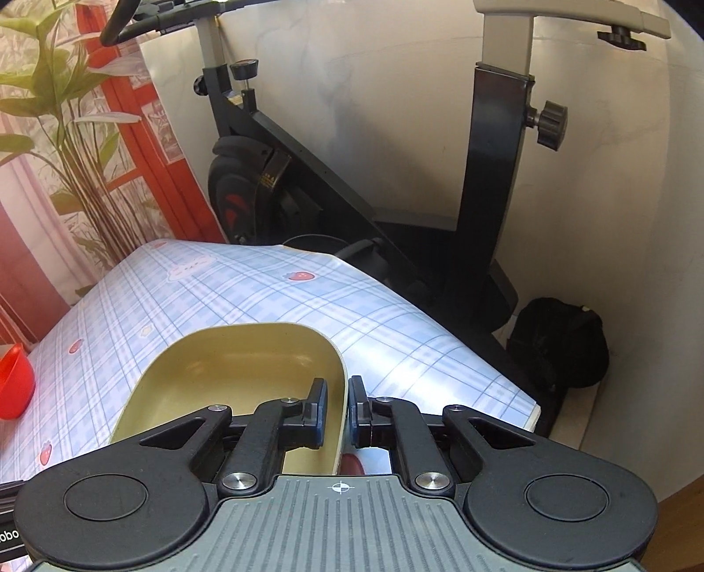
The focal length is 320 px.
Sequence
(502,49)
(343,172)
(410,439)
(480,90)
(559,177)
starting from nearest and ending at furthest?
(410,439) < (502,49) < (480,90) < (559,177) < (343,172)

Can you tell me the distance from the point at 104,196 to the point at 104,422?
20.21 inches

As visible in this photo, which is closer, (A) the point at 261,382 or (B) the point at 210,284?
(A) the point at 261,382

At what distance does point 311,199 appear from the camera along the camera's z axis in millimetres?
607

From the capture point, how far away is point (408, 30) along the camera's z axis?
0.51 m

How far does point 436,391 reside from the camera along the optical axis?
0.536ft

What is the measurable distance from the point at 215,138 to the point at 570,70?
818 mm

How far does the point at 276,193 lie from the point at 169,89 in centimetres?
40.5

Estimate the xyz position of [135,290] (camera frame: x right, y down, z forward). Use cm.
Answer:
(-25.2, -2.2, 36.2)

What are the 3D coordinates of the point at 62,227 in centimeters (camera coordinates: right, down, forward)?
(-53.5, -15.7, 46.7)

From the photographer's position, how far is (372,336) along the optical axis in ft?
0.68

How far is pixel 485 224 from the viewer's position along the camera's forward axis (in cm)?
39.9

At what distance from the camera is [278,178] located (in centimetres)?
60.4

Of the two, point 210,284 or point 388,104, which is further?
point 388,104

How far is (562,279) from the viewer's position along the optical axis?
649 millimetres

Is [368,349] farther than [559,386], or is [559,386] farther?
[559,386]

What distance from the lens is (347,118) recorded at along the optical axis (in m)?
0.77

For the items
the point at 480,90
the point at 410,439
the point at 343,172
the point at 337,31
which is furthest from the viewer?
the point at 343,172

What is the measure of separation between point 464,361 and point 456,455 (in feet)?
0.38

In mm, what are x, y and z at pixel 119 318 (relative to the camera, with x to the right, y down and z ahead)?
(-249, 12, 321)

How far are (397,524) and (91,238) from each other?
0.71 m

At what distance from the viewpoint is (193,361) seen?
0.19 metres

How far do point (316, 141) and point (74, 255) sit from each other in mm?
718
